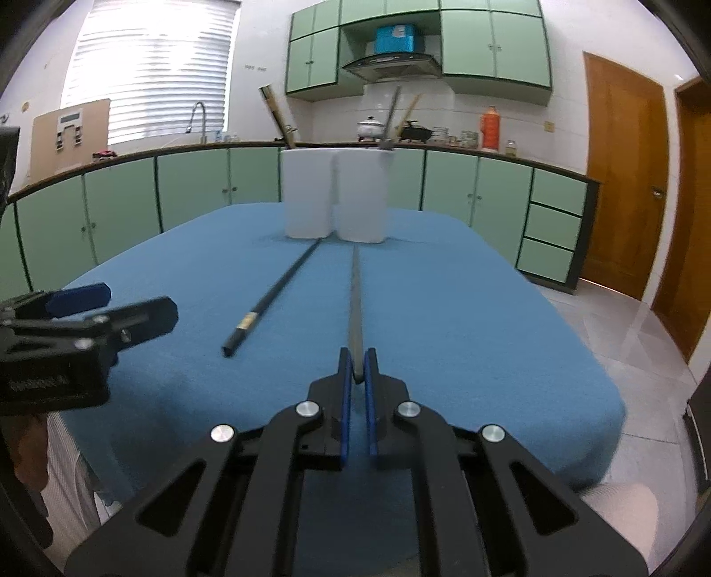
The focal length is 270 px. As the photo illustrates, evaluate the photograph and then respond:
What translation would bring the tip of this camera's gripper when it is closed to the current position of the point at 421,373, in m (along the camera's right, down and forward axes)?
(0.034, 0.009, 0.014)

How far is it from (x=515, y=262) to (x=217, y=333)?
1821 mm

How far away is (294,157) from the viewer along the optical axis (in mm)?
312

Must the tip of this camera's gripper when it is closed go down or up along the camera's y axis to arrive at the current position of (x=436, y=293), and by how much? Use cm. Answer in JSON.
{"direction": "up", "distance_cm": 3.4}

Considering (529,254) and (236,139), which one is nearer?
(529,254)

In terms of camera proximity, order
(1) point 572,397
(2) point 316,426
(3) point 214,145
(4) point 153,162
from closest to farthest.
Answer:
1. (2) point 316,426
2. (1) point 572,397
3. (4) point 153,162
4. (3) point 214,145

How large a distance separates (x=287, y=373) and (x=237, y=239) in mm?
274

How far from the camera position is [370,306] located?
0.207 m

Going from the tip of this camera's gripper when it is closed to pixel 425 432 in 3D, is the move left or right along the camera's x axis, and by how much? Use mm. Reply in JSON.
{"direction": "right", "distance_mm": 18}

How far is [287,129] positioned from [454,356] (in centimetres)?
34.5

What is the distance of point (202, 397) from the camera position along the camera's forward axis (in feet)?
0.376

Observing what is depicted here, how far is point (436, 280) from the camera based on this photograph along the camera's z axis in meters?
0.255

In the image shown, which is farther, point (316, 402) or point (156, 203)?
point (156, 203)

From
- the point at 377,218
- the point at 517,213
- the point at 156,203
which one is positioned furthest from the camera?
the point at 517,213

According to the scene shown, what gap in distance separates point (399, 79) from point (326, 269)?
2520mm

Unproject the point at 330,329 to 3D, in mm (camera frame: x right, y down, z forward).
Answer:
(-17, 25, 177)

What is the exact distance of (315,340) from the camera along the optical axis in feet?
0.543

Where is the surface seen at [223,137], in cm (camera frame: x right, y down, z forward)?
(-107.8, -124.0, 175.5)

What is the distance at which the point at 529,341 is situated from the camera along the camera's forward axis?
0.552ft

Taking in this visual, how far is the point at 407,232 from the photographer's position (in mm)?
413

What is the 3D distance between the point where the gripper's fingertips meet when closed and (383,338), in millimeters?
45

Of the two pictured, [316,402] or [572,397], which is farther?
[572,397]

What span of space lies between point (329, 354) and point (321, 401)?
0.067 meters

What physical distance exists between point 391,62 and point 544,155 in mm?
1377

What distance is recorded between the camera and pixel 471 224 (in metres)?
1.651

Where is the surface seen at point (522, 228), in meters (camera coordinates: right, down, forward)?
(1.040, -0.396, 1.467)

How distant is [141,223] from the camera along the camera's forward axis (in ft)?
3.513
